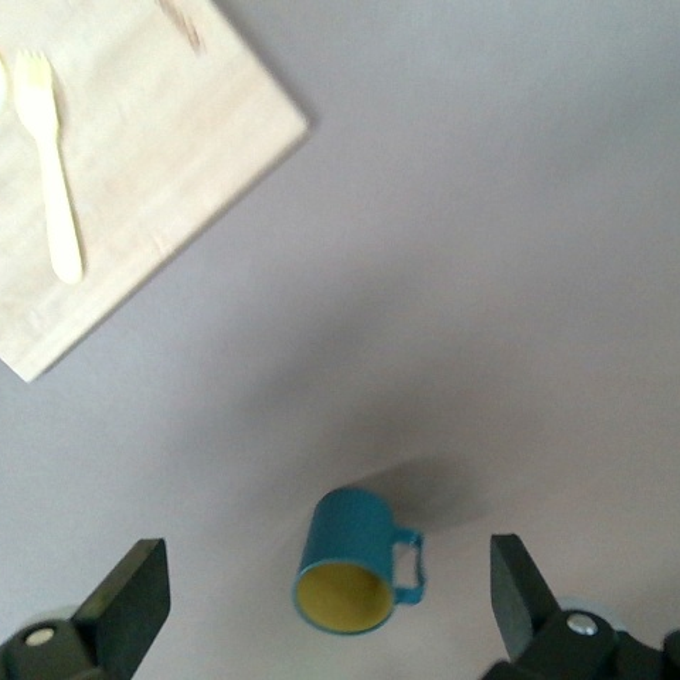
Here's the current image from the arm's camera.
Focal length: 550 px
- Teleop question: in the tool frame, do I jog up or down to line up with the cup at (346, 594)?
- down
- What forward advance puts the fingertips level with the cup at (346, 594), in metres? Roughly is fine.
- 0.26m
